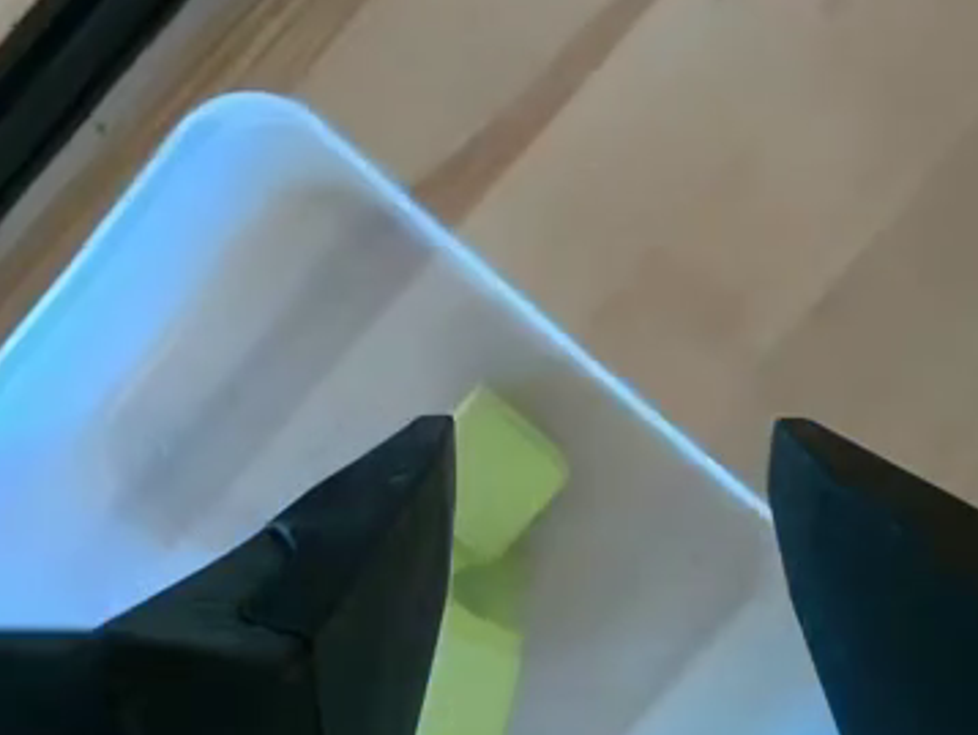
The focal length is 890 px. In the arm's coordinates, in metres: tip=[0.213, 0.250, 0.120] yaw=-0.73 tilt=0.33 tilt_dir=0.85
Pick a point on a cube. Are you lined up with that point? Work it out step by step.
Cube: at (506, 454)
Spot straight below the gripper: (588, 370)
Offset right in the picture ≈ -0.021 m
Offset up in the picture ≈ -0.019 m
Picture right, in the arm's axes = (cos(yaw), sin(yaw)) = (cos(-0.73), sin(-0.73)) = (0.745, -0.667)
Picture up, in the arm's axes = (-sin(yaw), cos(yaw)) = (0.667, 0.745)
Move = offset right × picture right + offset up × picture up = -0.021 × (0.745, -0.667) + (-0.019) × (0.667, 0.745) = (-0.028, 0.000) m
Goal = tip + move = (0.213, 0.250) + (-0.028, 0.000) = (0.185, 0.250) m
Distance to move = √((-0.028)² + 0.000²) = 0.028 m
Lined up (within 0.02 m)? 0.028 ≥ 0.02, so no
